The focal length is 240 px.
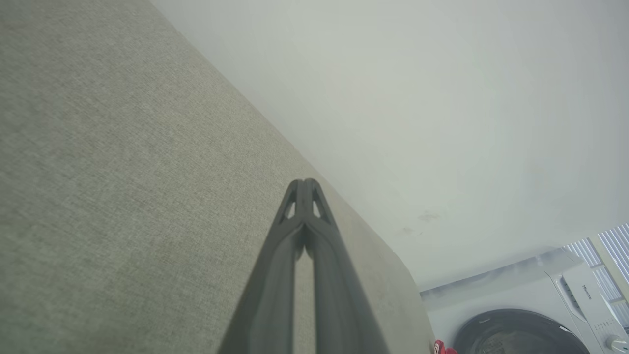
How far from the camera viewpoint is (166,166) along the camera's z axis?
0.193 metres

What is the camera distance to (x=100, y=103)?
174 mm

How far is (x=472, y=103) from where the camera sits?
23.33 inches

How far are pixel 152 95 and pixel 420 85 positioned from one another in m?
0.553

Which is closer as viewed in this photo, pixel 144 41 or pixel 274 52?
pixel 144 41

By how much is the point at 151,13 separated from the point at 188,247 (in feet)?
0.975

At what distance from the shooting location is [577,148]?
2.159ft

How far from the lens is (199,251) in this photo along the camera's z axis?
17.9 cm

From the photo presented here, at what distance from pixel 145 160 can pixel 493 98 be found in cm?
71.9

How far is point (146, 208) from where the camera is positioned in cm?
16.4

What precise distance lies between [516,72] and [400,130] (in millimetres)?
287

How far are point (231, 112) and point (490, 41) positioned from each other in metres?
0.567

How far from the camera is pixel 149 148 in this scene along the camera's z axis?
7.41 inches

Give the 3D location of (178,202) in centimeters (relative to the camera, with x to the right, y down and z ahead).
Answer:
(-10.5, 2.6, 18.5)

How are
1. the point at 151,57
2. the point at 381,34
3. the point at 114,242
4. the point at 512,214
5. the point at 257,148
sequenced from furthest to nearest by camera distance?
the point at 512,214, the point at 381,34, the point at 257,148, the point at 151,57, the point at 114,242

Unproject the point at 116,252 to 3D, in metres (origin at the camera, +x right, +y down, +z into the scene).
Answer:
(-0.118, 0.050, 0.139)

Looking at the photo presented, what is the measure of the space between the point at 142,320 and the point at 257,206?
0.135 meters

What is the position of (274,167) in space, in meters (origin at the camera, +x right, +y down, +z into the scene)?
(-0.052, -0.003, 0.322)

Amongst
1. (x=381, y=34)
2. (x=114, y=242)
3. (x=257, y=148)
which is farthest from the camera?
(x=381, y=34)

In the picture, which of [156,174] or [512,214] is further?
[512,214]

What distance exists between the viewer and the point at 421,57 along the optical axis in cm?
53.4

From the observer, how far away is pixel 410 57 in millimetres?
535

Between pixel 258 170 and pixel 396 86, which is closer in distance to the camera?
pixel 258 170
